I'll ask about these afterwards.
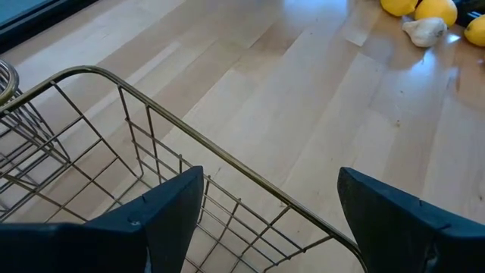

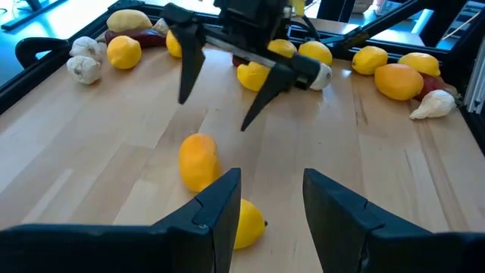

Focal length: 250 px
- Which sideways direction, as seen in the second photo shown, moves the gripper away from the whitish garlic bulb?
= right
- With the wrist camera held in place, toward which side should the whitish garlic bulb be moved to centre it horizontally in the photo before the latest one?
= left
